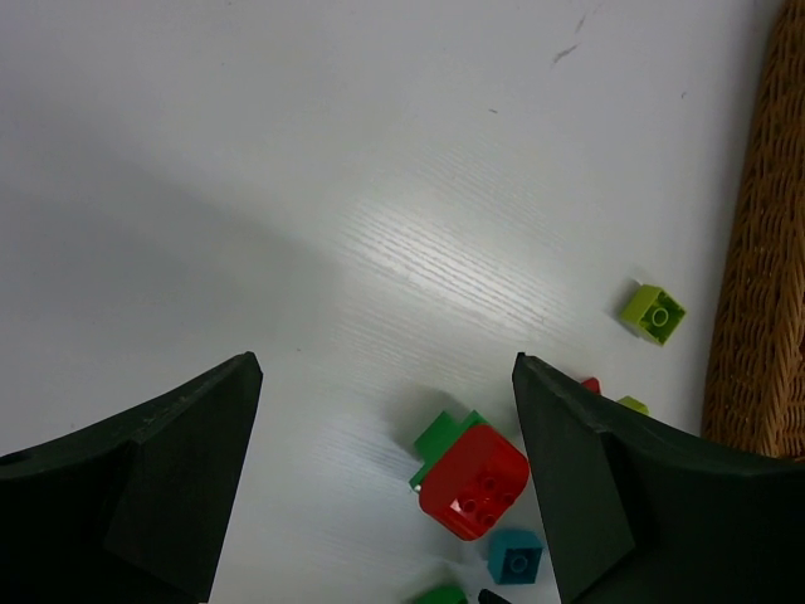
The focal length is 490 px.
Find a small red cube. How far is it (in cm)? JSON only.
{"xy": [476, 481], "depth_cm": 27.3}
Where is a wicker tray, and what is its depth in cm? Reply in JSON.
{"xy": [756, 371], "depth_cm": 35.4}
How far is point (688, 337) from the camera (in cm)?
38.5
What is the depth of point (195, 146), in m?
0.274
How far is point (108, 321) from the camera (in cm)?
27.9
